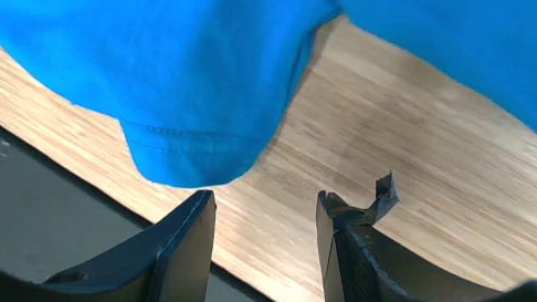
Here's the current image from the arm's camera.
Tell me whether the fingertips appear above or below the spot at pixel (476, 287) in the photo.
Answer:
Above
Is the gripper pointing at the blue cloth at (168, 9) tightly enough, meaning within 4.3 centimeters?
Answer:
No
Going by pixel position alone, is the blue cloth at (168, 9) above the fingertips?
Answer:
Yes
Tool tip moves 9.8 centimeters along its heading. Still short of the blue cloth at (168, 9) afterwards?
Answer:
No
